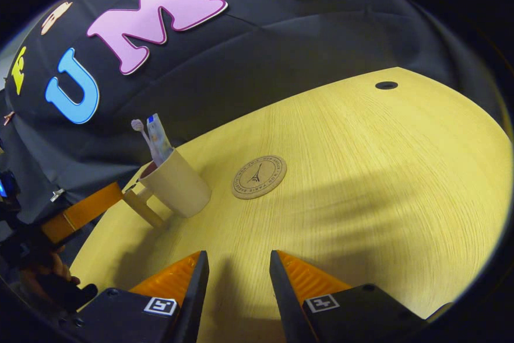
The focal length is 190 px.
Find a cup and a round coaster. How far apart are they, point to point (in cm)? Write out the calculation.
Cup: at (171, 180), depth ≈ 26.9 cm
Round coaster: at (259, 177), depth ≈ 28.2 cm
Gap across the image ≈ 13.2 cm
Depth gap = 28.2 − 26.9 = 1.3 cm
Total distance = √(gap across the image² + depth gap²) = √(13.2² + 1.3²) = 13.3 cm
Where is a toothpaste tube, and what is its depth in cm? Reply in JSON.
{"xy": [157, 136], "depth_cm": 26.7}
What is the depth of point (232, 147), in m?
0.419
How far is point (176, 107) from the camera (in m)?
0.522
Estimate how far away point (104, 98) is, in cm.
47.3
